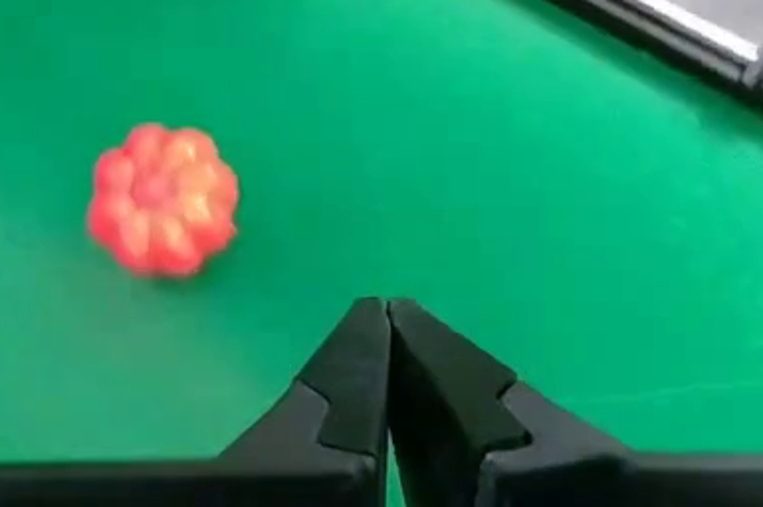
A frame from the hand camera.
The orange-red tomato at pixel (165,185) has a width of 76 millimetres.
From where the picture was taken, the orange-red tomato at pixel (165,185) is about 341 millimetres away.
